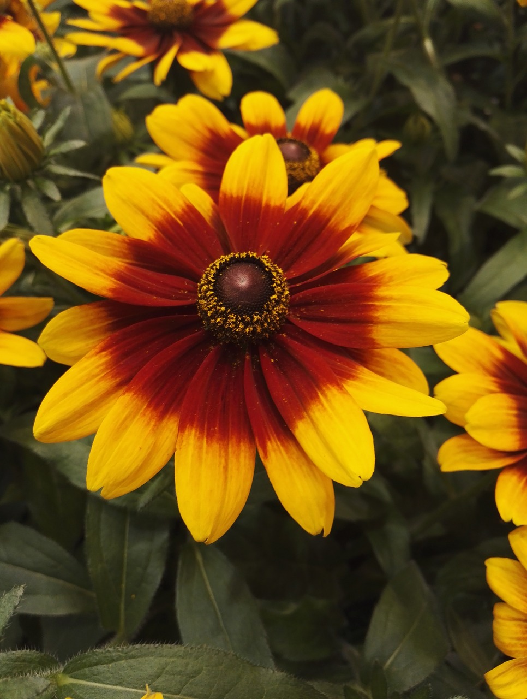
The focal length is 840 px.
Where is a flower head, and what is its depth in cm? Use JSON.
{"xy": [237, 337], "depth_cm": 19.9}
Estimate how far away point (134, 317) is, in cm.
20.2
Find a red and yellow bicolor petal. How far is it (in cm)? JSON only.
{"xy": [214, 448], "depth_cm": 18.3}
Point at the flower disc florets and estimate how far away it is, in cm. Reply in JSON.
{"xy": [243, 297], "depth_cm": 19.5}
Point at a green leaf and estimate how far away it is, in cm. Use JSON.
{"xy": [124, 563], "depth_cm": 23.4}
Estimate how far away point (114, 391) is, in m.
0.189
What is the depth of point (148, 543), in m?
0.236
